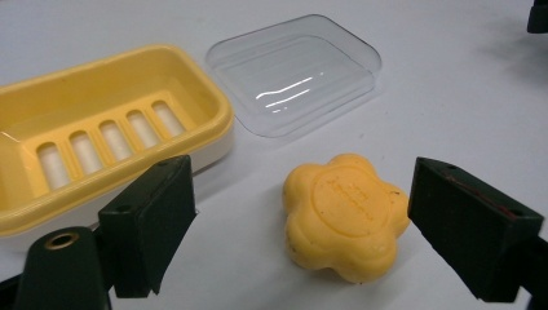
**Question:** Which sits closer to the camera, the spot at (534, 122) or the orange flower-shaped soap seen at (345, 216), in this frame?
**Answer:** The orange flower-shaped soap seen at (345, 216)

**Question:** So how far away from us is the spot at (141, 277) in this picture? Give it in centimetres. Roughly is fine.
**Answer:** 6 cm

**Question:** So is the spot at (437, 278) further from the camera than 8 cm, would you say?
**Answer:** Yes

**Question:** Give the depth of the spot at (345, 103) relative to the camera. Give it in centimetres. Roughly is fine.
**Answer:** 22 cm

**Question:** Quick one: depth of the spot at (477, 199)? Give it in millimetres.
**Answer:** 68 mm

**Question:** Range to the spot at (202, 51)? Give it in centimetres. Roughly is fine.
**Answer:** 25 cm

